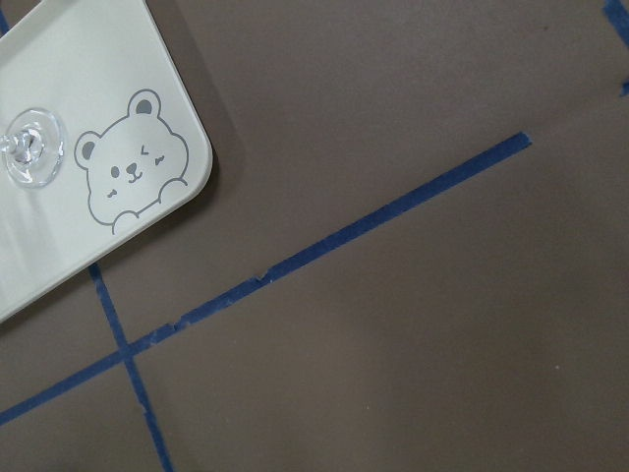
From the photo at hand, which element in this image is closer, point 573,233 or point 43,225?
point 573,233

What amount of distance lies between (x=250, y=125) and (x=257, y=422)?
0.210 metres

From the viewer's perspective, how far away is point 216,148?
336mm

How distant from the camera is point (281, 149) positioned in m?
0.319

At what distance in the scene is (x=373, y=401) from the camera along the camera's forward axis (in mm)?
291

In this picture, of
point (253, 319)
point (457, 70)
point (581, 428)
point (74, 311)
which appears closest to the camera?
point (581, 428)

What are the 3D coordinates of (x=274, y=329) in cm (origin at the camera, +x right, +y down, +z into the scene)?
(-2.9, 6.6, 31.6)

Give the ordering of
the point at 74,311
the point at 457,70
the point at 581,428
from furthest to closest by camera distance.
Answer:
1. the point at 74,311
2. the point at 457,70
3. the point at 581,428

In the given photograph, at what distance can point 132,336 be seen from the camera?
35.5 centimetres

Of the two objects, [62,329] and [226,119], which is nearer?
[226,119]

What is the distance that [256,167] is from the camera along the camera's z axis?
1.067 feet

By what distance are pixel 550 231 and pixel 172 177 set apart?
0.858 ft

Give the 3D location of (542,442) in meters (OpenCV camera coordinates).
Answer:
(0.129, 0.118, 0.259)

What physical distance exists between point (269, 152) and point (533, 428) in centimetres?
23.9

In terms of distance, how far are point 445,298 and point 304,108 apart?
0.158 meters

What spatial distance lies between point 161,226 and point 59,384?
0.165 meters

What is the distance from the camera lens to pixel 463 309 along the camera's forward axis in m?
0.276

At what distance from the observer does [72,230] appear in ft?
1.237

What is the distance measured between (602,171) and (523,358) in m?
0.115

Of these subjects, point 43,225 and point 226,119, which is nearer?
point 226,119

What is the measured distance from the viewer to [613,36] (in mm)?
254

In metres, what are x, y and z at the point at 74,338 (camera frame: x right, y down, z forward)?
(-0.199, 0.086, 0.375)

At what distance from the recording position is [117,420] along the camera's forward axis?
0.356 m
